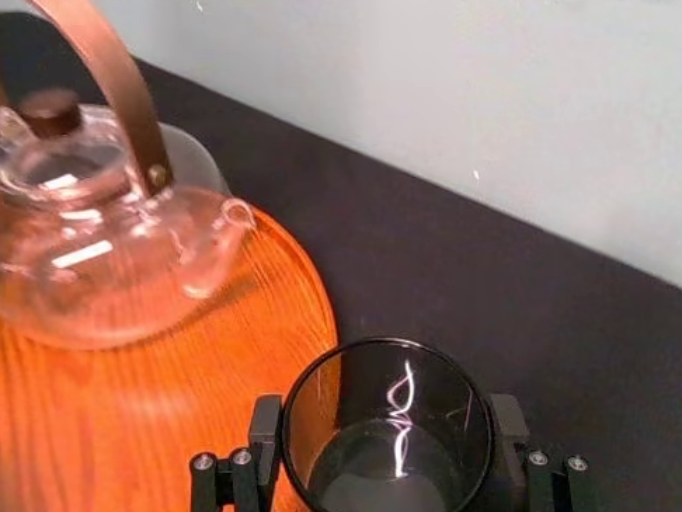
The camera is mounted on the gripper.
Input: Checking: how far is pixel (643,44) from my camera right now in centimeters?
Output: 26.8 centimetres
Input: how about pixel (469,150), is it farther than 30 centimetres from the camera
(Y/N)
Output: Y
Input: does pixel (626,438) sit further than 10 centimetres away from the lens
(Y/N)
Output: Y
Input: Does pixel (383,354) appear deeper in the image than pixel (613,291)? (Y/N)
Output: N
